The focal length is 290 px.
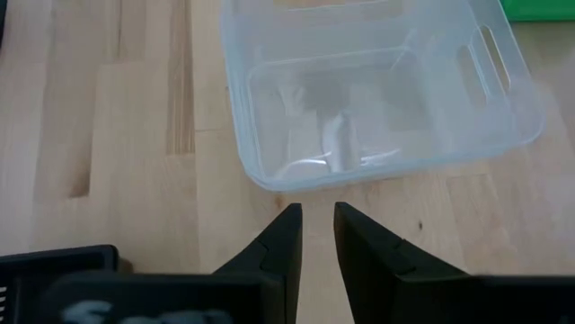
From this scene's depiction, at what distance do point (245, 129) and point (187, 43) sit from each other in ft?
0.361

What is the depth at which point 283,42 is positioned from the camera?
0.974ft

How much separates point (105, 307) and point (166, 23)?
323 mm

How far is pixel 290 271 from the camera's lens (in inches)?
2.53

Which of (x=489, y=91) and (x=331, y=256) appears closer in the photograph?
(x=331, y=256)

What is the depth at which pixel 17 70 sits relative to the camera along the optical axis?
10.92 inches

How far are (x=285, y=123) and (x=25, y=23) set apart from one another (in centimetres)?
28.1

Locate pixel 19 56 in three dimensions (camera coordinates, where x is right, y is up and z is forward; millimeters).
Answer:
(-263, 103, 281)

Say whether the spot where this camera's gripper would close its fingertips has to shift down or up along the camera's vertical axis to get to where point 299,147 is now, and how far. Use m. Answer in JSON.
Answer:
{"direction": "up", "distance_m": 0.033}

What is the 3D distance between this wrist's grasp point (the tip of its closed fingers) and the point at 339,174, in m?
0.157

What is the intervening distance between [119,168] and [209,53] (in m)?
0.139

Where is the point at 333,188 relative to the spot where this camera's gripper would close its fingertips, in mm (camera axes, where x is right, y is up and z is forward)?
(30, -5, 155)

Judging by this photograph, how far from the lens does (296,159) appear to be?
0.878ft

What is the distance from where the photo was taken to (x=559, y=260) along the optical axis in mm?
254

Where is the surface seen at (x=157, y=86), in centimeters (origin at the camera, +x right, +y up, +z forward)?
(-12.7, 7.3, 28.0)

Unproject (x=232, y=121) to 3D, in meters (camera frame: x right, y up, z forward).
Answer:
(-0.053, 0.038, 0.274)

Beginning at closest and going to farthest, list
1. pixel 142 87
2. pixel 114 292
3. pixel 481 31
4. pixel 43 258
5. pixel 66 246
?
pixel 114 292 → pixel 43 258 → pixel 66 246 → pixel 142 87 → pixel 481 31

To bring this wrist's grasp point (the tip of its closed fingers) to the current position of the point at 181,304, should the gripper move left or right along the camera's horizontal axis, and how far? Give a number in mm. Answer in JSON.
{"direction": "left", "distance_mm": 24}

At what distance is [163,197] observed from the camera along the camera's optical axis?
0.255m

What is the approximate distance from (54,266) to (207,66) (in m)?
0.206

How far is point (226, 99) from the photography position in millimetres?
279

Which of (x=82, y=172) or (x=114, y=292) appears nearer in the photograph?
(x=114, y=292)

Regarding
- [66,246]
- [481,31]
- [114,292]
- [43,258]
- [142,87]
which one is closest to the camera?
[114,292]

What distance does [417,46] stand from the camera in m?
0.302

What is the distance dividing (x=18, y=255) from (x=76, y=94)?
15.3 centimetres

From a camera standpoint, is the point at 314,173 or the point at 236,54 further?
the point at 236,54

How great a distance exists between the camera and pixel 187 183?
259mm
